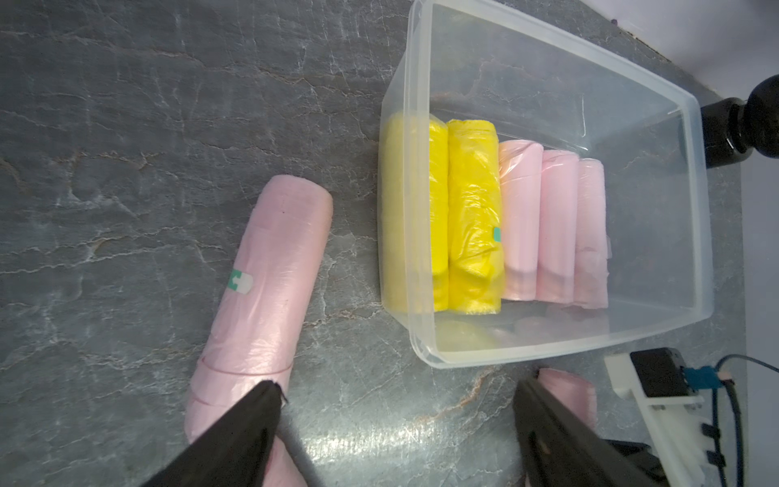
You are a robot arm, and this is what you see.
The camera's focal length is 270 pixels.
Input: If a vertical line through the gripper splits the frame and I delete the piece lacking the pink roll at (520, 153), is it the right or left piece that gets deleted?
Output: Left
Input: If the photo were read like a map with north at the top, which of the pink roll at (520, 153) or the yellow roll at (477, 274) would be further north?
Output: The pink roll
Input: Should a centred tool travel towards or away from the left side of the frame to grab the pink roll at (520, 153)?
Output: Away from
